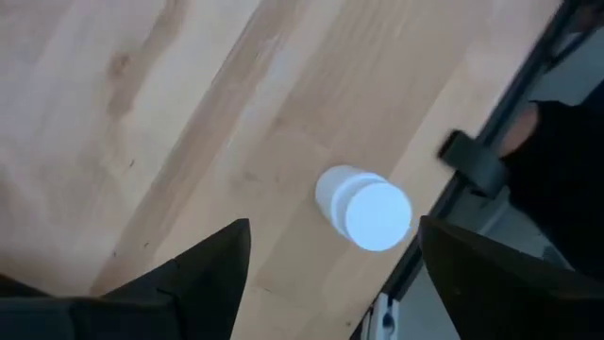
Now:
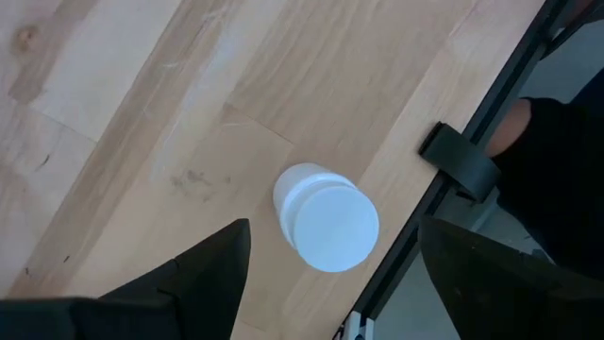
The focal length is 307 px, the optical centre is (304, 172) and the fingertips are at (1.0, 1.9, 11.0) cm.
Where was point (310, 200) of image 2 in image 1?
[360, 193]
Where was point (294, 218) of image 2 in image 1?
[346, 208]
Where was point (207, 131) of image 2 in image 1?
[260, 141]
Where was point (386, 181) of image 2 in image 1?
[411, 180]
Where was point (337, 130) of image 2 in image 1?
[368, 136]
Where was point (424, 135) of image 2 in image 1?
[442, 141]
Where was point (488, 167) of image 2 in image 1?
[498, 168]
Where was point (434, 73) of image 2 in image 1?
[452, 86]
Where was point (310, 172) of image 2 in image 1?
[350, 172]
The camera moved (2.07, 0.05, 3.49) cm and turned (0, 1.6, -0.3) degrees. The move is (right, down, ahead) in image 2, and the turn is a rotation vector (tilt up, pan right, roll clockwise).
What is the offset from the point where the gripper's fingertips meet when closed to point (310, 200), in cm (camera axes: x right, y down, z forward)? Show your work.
In image 1: (360, 193)
Lens distortion: small
Corrected for the turn = (360, 193) rotated by (0, -1.6, 0.3) degrees = (351, 193)
Disparity in x = 351 - 310 = 41 px
Pixels from centre = 351 - 304 = 47 px
Depth = (focal length * move right - pixels from centre * move ahead) / disparity = (307 * 2.07 - 47 * 3.49) / 41 = (635.49 - 164.03) / 41 = 471.46 / 41 = 11.5 cm
Right of the camera = (x - centre x) * depth / focal length = (310 - 304) * 11.5 / 307 = 0.2 cm
Down from the camera = (y - centre y) * depth / focal length = (200 - 172) * 11.5 / 307 = 1.0 cm
From the fingertips = (right, down, depth) - fingertips = (0.2, 1.0, 11.5) - (1.0, 1.9, 11.0) = (-0.8, -0.9, 0.5) cm
Would the fingertips close on that exact spot? maybe
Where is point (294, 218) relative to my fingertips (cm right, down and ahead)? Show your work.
In image 1: (346, 208)
Lens distortion: small
Corrected for the turn = (346, 208) rotated by (0, -1.6, 0.3) degrees = (337, 208)
Disparity in x = 337 - 294 = 43 px
Pixels from centre = 337 - 304 = 33 px
Depth = (focal length * move right - pixels from centre * move ahead) / disparity = (307 * 2.07 - 33 * 3.49) / 43 = (635.49 - 115.17) / 43 = 520.32 / 43 = 12.1 cm
Right of the camera = (x - centre x) * depth / focal length = (294 - 304) * 12.1 / 307 = -0.4 cm
Down from the camera = (y - centre y) * depth / focal length = (218 - 172) * 12.1 / 307 = 1.8 cm
From the fingertips = (right, down, depth) - fingertips = (-0.4, 1.8, 12.1) - (1.0, 1.9, 11.0) = (-1.4, -0.1, 1.1) cm
Would the fingertips close on that exact spot? maybe
